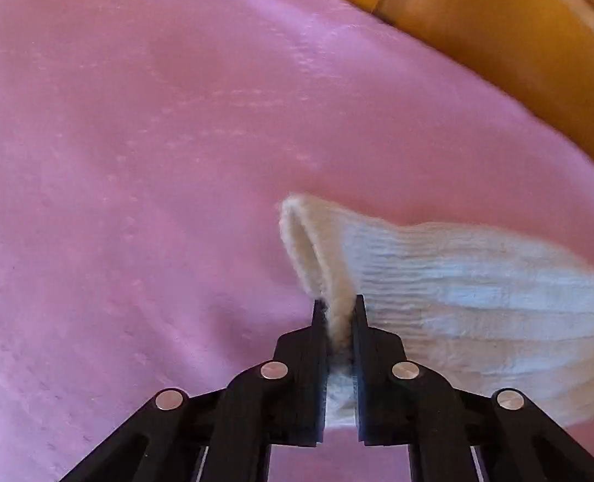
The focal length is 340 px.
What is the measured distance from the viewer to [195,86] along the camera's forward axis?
0.552 ft

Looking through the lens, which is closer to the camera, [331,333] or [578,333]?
[331,333]

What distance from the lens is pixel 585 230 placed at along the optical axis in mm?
195

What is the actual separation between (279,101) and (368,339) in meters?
0.138

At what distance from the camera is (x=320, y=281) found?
0.425 ft

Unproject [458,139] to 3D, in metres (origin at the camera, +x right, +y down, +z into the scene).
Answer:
(0.103, -0.066, 0.194)

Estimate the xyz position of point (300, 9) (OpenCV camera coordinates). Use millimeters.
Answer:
(-3, -177, 216)

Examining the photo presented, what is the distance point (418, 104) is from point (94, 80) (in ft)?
0.664

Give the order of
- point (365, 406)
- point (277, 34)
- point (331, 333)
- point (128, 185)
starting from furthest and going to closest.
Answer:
point (277, 34) > point (128, 185) > point (331, 333) > point (365, 406)

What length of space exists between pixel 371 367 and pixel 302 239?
6.4 cm

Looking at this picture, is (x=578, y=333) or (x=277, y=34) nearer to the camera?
(x=578, y=333)

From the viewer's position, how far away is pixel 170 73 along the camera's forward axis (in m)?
0.168

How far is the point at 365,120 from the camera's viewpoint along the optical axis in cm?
18.4

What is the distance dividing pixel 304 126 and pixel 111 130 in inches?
4.04

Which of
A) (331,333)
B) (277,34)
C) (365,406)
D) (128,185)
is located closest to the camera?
(365,406)

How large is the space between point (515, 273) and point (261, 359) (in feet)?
0.413

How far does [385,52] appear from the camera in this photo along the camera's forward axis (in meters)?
0.215

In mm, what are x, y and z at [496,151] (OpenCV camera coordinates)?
(137, -62, 201)

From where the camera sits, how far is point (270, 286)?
0.139 m

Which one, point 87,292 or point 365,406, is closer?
point 365,406

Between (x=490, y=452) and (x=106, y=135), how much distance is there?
193 mm

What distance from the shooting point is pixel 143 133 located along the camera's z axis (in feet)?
0.494

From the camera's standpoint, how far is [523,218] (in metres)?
0.181
